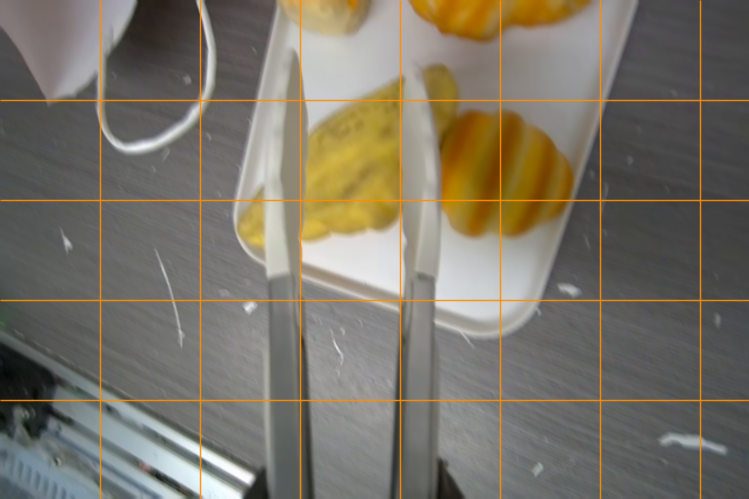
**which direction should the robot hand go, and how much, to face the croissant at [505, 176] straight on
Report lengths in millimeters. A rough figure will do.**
83 mm to the right, then 47 mm up

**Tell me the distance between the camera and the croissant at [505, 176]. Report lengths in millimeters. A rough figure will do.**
~192 mm

